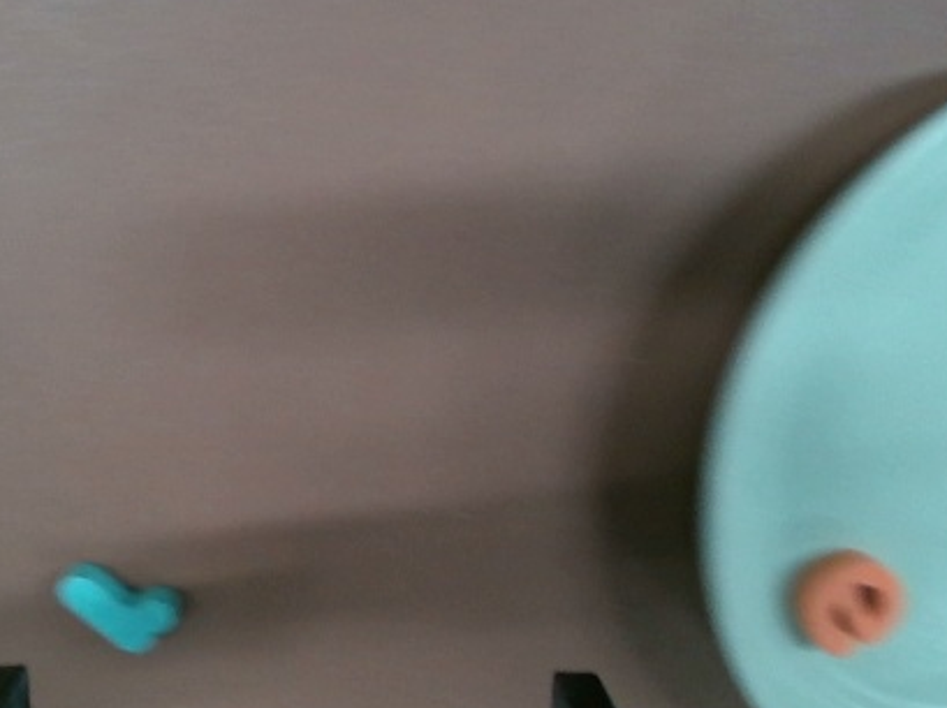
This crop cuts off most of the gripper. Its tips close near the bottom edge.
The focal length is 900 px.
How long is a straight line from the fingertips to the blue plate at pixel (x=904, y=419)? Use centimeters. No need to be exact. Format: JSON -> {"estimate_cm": 16}
